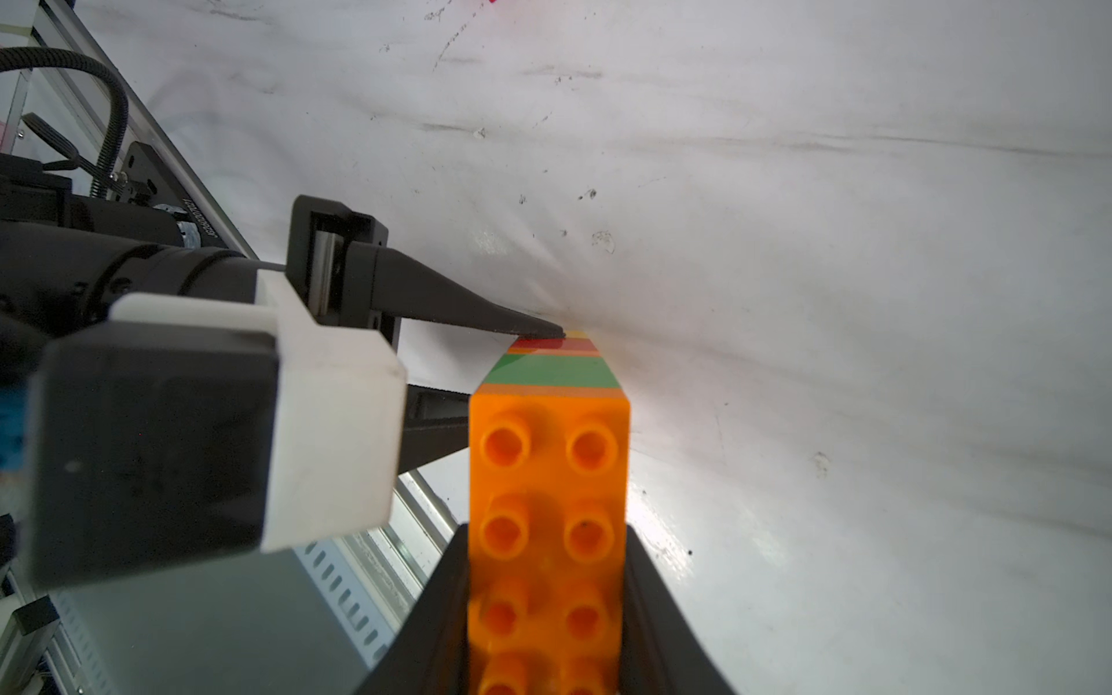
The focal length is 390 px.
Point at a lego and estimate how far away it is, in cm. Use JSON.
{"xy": [550, 406], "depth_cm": 7.7}
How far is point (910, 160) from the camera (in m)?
0.158
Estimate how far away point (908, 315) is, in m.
0.161
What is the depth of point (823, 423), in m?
0.173
